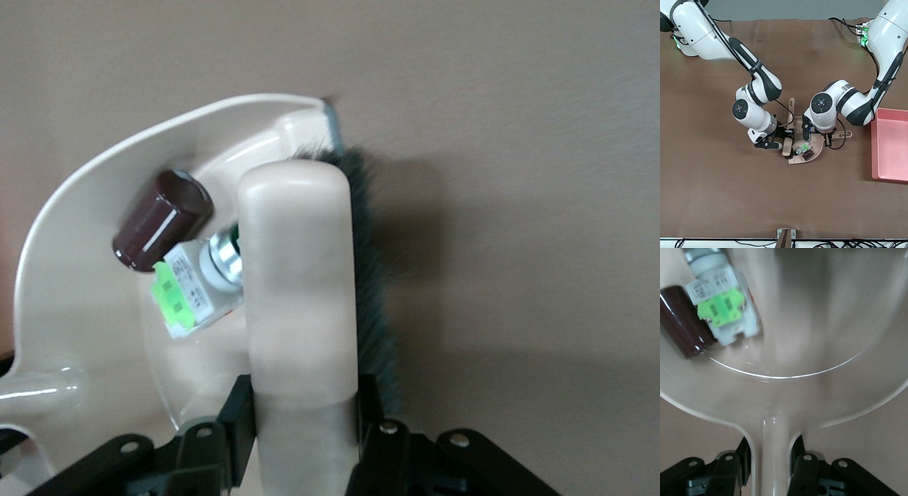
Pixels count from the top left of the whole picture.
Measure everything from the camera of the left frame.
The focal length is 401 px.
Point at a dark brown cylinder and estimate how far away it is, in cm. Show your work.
Location: (160, 220)
Opposite edges: (132, 268), (195, 180)
Apparent size = sqrt((195 - 132)**2 + (268 - 180)**2) = 108 px
Real size ~ 5.5 cm
Depth = focal length * real size / apparent size = 401 * 5.5 / 108 = 20.4 cm
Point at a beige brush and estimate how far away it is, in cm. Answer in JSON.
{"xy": [299, 268], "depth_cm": 13.0}
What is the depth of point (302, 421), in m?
0.135
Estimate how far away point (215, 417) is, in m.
0.128
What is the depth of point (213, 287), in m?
0.185
